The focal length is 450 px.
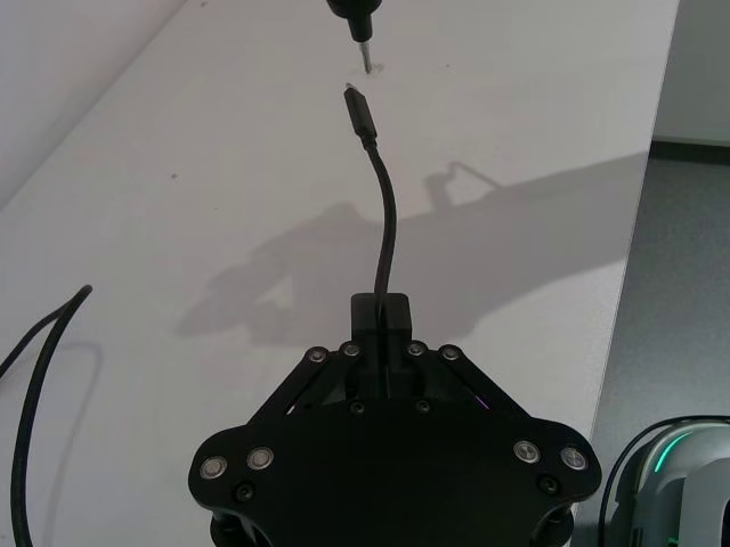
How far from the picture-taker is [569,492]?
0.315ft

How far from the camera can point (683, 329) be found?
909 millimetres

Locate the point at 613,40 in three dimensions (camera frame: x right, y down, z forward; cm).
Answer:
(22.1, -20.8, 39.3)

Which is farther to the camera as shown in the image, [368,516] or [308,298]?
[308,298]

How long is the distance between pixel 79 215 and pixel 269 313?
23.6 centimetres

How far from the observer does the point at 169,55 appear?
554mm

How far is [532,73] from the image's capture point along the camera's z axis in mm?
386

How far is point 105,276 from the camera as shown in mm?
366

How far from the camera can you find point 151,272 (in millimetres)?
359

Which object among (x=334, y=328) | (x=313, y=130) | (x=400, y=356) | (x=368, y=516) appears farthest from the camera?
(x=313, y=130)

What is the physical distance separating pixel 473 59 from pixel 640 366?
742 mm

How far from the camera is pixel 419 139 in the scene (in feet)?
1.19

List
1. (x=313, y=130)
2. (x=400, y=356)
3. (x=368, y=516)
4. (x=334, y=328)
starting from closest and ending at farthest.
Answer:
(x=368, y=516) < (x=400, y=356) < (x=334, y=328) < (x=313, y=130)

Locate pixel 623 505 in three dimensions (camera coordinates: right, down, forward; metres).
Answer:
(0.431, 0.383, 0.738)

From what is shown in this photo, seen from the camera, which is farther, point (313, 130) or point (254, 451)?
point (313, 130)

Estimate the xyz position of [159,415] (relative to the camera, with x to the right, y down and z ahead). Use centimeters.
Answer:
(-13.4, 9.2, 29.1)

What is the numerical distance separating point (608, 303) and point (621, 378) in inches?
29.12

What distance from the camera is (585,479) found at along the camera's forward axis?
9.9cm

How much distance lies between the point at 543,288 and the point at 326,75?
0.33 meters

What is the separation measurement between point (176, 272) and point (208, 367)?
0.09 metres

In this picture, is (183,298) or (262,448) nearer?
(262,448)

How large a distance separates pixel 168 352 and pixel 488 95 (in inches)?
12.91

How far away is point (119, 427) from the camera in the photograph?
29.2 cm
